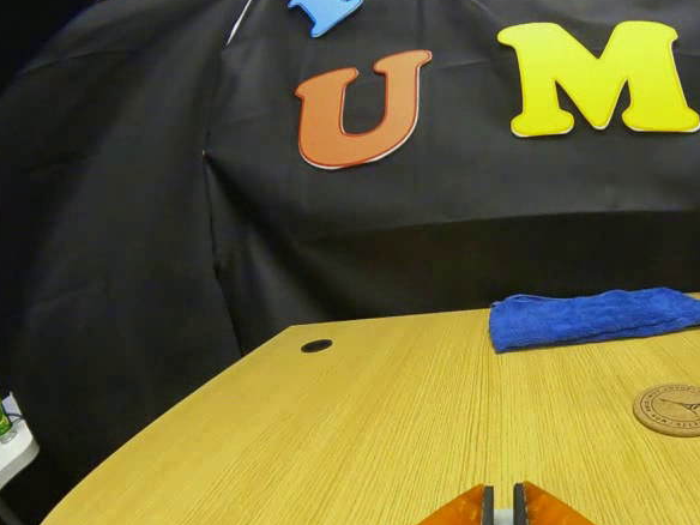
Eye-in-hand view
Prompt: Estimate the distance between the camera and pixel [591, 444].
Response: 21.3 centimeters

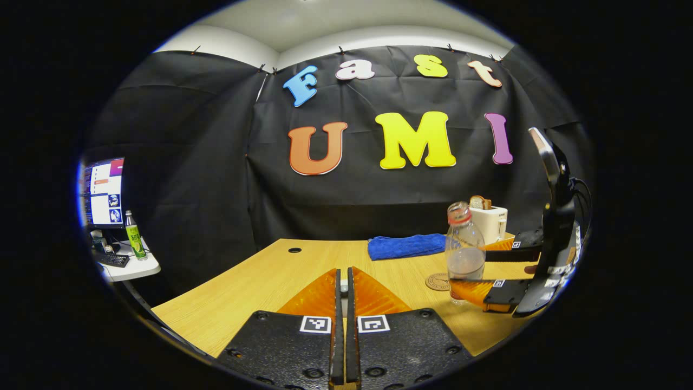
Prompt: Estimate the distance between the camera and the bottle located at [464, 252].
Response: 17.9 centimeters

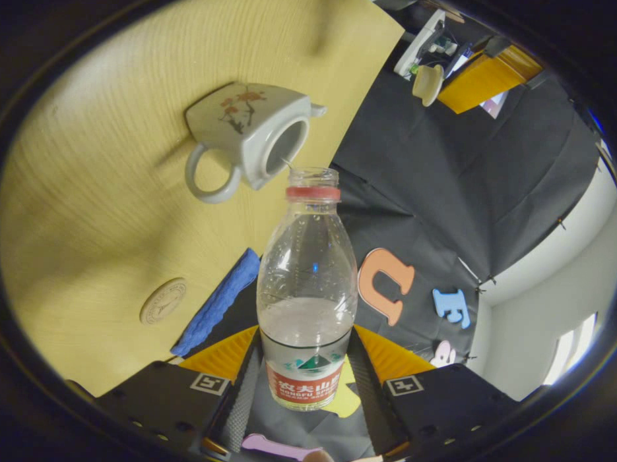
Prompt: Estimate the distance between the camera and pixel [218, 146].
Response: 8.8 centimeters

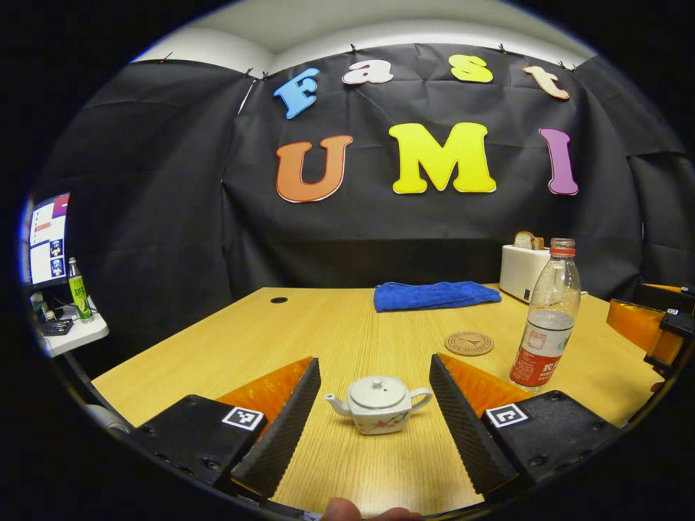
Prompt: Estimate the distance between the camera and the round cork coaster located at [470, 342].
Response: 33.9 centimeters

